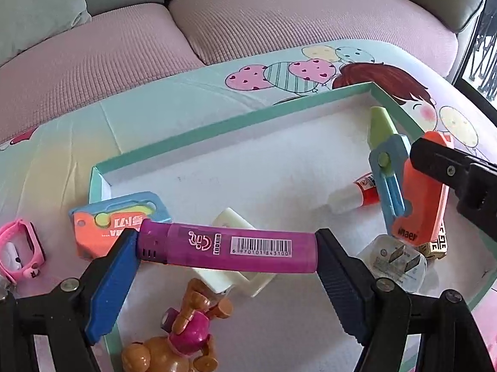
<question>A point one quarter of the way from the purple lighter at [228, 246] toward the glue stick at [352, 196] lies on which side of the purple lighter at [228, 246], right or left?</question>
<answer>Right.</answer>
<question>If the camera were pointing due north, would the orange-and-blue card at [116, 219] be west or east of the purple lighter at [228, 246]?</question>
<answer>West.</answer>
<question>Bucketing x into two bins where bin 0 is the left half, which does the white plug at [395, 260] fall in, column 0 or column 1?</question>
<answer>Column 1.</answer>
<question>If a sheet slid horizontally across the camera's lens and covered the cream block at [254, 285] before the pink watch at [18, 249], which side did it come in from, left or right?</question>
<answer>Right.</answer>
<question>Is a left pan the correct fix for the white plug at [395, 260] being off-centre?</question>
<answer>No.</answer>
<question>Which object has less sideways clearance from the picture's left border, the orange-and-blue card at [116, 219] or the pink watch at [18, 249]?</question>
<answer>The pink watch.</answer>
